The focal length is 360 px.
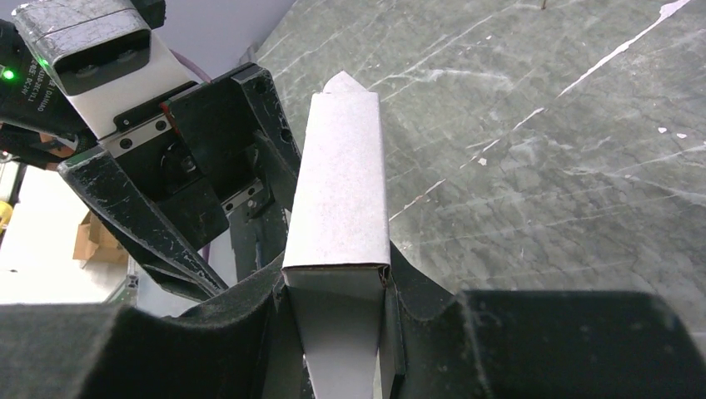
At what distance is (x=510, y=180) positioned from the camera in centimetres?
29.4

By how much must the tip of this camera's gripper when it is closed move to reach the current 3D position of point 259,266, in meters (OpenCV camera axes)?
(-0.131, 0.075, 0.343)

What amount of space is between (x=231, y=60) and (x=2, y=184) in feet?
9.244

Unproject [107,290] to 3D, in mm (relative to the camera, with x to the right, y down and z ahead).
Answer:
(-1714, 632, 2434)

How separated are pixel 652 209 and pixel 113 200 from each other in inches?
12.16

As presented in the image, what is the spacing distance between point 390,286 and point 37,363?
0.069 meters

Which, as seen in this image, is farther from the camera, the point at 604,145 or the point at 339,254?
the point at 604,145

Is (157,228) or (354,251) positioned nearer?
(354,251)

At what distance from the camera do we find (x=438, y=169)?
0.345 meters

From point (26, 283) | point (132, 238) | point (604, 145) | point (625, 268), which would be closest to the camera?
point (132, 238)

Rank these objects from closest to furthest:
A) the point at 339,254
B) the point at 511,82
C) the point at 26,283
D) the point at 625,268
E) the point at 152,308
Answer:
the point at 339,254 → the point at 625,268 → the point at 511,82 → the point at 152,308 → the point at 26,283

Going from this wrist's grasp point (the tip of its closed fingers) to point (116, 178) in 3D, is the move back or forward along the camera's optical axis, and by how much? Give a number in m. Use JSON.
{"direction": "forward", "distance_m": 0.025}

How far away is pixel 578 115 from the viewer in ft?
0.891

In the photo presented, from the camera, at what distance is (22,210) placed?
243.5 centimetres

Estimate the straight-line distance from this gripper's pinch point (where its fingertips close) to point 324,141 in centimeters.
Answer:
5.2

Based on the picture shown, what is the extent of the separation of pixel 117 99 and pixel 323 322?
0.164 m

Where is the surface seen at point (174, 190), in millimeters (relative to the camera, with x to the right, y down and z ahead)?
(-111, -4, 216)

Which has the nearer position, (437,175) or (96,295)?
(437,175)

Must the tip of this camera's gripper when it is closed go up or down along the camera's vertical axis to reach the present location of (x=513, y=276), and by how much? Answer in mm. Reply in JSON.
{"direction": "down", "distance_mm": 41}

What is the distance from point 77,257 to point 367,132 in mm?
3010

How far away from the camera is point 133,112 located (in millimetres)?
189

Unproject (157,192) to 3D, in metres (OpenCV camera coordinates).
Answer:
(-0.118, -0.003, 0.210)

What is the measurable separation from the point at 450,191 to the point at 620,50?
164 millimetres

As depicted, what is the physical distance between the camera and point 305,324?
102 mm

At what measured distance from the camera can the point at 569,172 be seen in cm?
26.5

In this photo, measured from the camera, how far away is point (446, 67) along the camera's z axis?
1.220 feet

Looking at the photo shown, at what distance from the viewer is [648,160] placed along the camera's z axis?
9.23 inches
